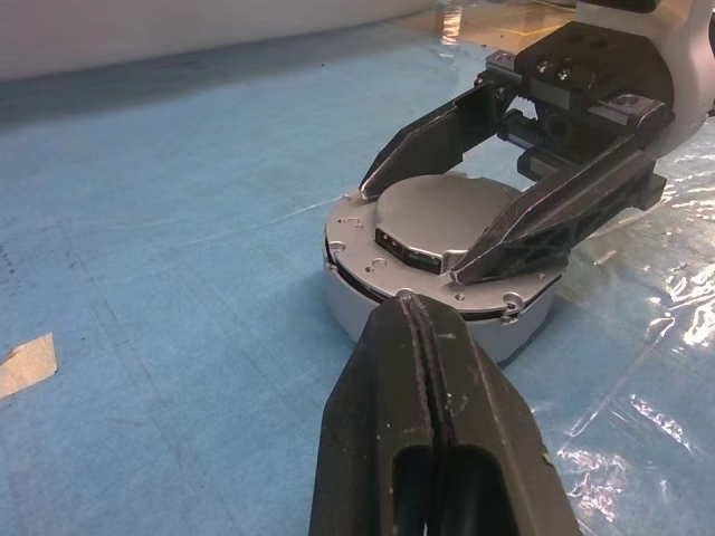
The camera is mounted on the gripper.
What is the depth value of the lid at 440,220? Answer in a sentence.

In camera coordinates, the lid at 440,220 has a depth of 6.2 inches.

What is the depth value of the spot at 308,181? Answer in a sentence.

In camera coordinates, the spot at 308,181 has a depth of 11.3 inches.

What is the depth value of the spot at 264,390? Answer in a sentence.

In camera coordinates, the spot at 264,390 has a depth of 6.3 inches.

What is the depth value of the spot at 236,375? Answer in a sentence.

In camera coordinates, the spot at 236,375 has a depth of 6.5 inches.

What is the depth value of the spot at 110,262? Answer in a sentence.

In camera coordinates, the spot at 110,262 has a depth of 8.7 inches.

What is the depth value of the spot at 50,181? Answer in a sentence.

In camera coordinates, the spot at 50,181 has a depth of 11.6 inches.

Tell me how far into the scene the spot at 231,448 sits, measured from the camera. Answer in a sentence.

The depth of the spot at 231,448 is 5.6 inches.

